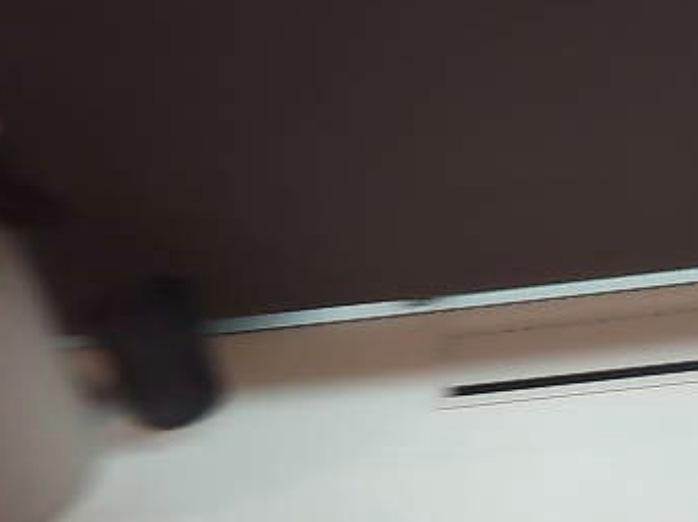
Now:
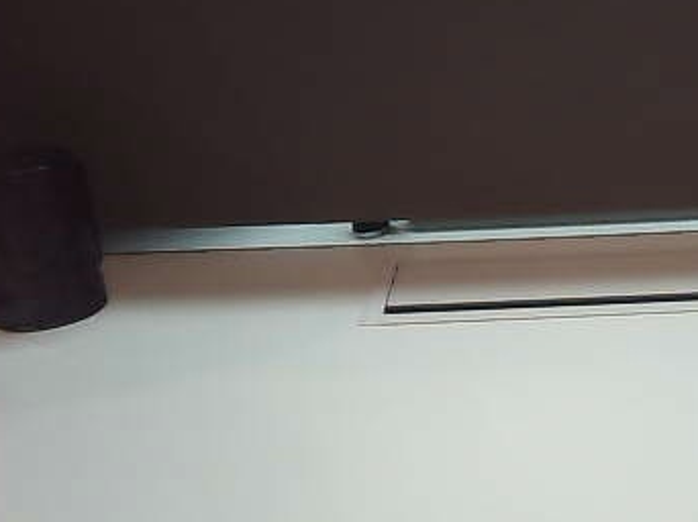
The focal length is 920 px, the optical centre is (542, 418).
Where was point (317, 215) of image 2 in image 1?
[380, 292]
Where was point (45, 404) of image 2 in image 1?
[209, 506]
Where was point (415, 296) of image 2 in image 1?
[469, 374]
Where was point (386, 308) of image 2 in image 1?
[448, 389]
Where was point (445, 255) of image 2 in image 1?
[489, 324]
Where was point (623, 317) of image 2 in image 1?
[636, 391]
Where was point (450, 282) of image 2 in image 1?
[495, 356]
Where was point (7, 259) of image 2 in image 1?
[152, 376]
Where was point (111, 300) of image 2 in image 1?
[229, 389]
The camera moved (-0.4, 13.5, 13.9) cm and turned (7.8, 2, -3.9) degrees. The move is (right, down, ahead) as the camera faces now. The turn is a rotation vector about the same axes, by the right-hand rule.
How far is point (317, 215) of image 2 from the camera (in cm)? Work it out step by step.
Same point in image 1: (380, 292)
Lens distortion: small
With the camera's turn undone = (380, 292) rotated by (-7.8, -2, 3.9) degrees = (353, 406)
Disparity in y = 406 - 215 = 191 px
Pixels from centre = 406 - 418 = -12 px
Depth = (focal length * move down - pixels from centre * move ahead) / disparity = (920 * 13.5 - (-12) * 13.9) / 191 = (12420 - (-166.8)) / 191 = 12586.8 / 191 = 65.9 cm
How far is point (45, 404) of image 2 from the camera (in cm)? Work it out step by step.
Same point in image 1: (209, 506)
Lens distortion: small
With the camera's turn undone = (209, 506) rotated by (-7.8, -2, 3.9) degrees = (155, 612)
Disparity in y = 612 - 404 = 208 px
Pixels from centre = 612 - 418 = 194 px
Depth = (focal length * move down - pixels from centre * move ahead) / disparity = (920 * 13.5 - 194 * 13.9) / 208 = (12420 - 2696.6) / 208 = 9723.4 / 208 = 46.7 cm
